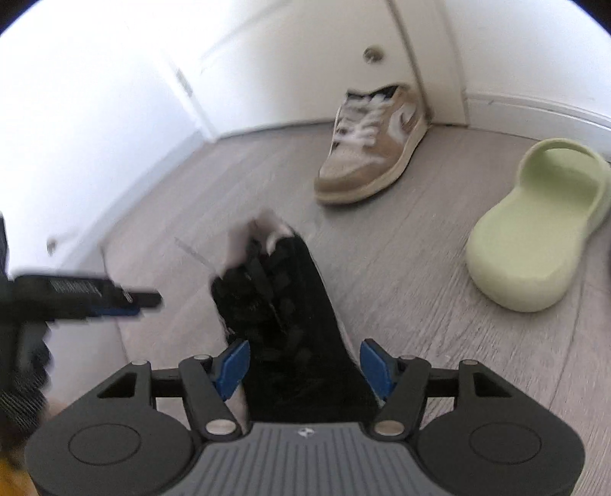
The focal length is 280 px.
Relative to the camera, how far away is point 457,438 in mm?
49

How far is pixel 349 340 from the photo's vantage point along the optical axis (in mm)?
229

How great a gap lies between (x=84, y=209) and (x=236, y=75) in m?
0.71

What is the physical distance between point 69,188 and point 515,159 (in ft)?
3.93

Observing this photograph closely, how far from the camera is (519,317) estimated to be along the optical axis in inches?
6.83

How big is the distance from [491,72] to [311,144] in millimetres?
362

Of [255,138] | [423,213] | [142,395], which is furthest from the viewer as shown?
[255,138]

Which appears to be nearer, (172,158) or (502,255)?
(502,255)

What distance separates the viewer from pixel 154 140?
86.1 centimetres

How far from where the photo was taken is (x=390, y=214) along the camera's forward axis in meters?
0.30

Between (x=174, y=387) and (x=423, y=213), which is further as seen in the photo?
(x=423, y=213)

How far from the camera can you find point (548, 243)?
0.549 feet

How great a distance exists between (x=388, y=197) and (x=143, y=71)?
1.03 meters

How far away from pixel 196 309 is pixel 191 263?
0.363 ft

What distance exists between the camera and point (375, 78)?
38.3 centimetres

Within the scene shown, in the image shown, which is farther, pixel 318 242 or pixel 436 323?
pixel 318 242

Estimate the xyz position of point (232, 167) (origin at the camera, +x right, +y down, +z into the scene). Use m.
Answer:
(-0.182, -0.258, 0.632)

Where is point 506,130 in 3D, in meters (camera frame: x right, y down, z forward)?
(0.286, -0.208, 0.298)

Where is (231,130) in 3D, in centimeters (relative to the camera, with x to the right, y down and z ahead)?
(-25.0, -47.0, 82.1)

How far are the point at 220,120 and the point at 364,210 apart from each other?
0.74 metres

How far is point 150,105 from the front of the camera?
79.1 cm

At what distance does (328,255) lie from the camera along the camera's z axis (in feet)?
0.99

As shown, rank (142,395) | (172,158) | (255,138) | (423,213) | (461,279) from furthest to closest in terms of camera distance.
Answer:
1. (172,158)
2. (255,138)
3. (423,213)
4. (461,279)
5. (142,395)
